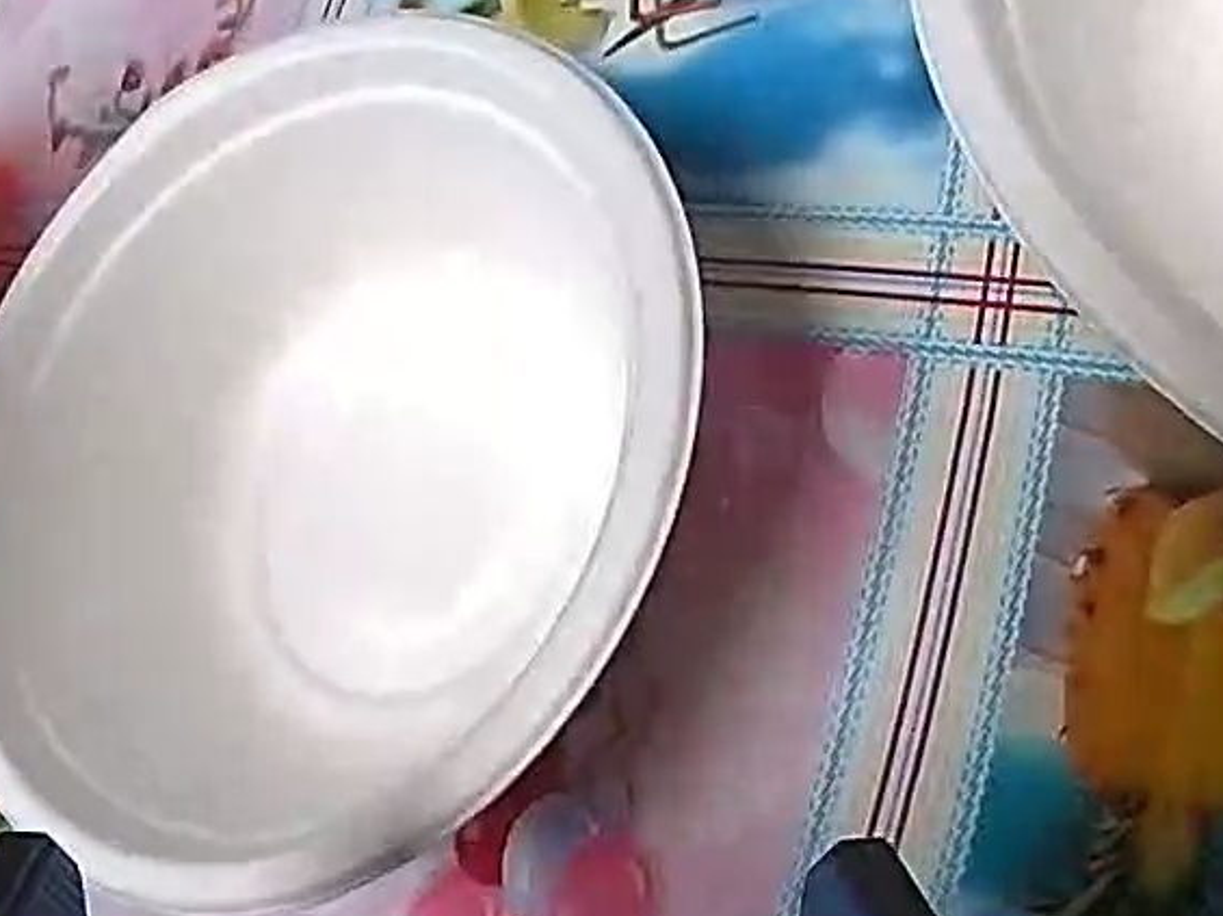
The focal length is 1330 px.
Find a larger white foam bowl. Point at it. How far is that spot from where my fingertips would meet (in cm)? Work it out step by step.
Where the fingertips would meet: pixel (447, 869), depth ≈ 12.9 cm
Larger white foam bowl: pixel (330, 410), depth ≈ 23.0 cm
Ahead = object depth - fingertip depth = 23.0 - 12.9 = 10.1 cm
Right of the fingertips ≈ -2.0 cm
Down from the fingertips ≈ -5.2 cm
Straight-line distance = sqrt(ahead^2 + right^2 + down^2) = sqrt(10.1^2 + (-2.0)^2 + (-5.2)^2) = 11.5 cm
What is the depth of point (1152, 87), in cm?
15.4
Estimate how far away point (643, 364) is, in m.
0.15
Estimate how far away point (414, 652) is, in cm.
21.1
